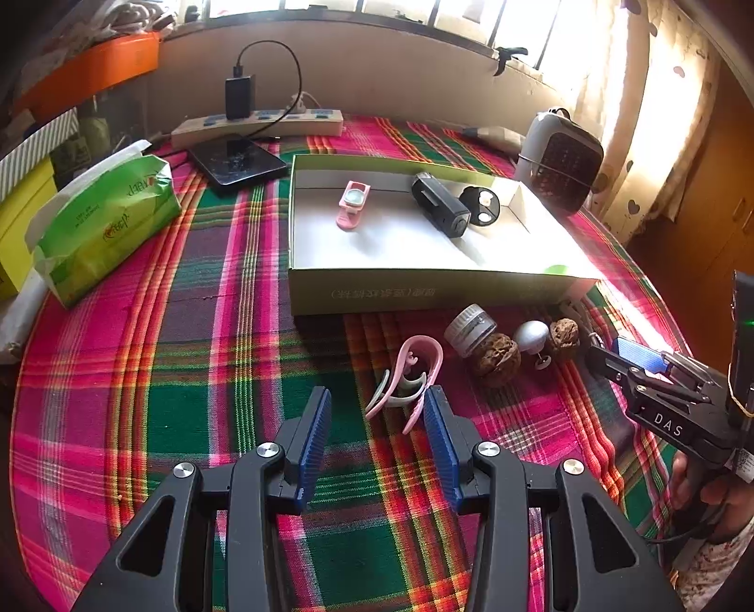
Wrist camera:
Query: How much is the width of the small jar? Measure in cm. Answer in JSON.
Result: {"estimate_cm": 2.6}
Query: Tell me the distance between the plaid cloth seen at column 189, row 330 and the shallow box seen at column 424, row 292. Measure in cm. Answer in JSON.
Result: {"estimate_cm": 13.8}
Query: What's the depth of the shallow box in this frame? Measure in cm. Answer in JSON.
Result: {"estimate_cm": 16.2}
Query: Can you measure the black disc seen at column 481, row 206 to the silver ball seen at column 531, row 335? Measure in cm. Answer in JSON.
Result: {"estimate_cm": 14.0}
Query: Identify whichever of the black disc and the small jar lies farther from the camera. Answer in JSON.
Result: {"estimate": "black disc"}
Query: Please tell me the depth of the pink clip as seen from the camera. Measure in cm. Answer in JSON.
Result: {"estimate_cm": 14.3}
